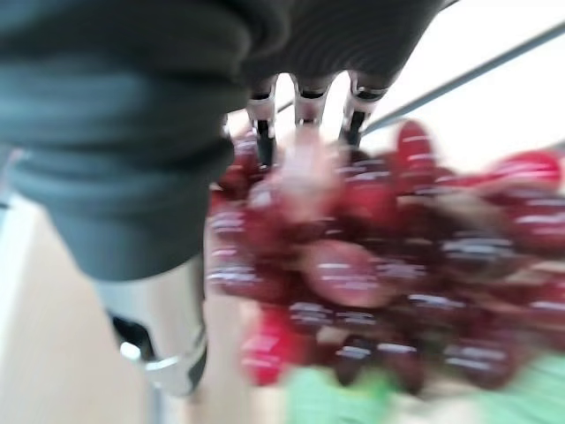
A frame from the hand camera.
Comparing the spot at x=461, y=80 with the spot at x=209, y=404, the object at greater depth is the spot at x=209, y=404.
From the camera's viewpoint, the closer of the spot at x=345, y=35 and the spot at x=269, y=292 is the spot at x=345, y=35.
The camera sees the spot at x=86, y=215 at a depth of 2.1 inches.
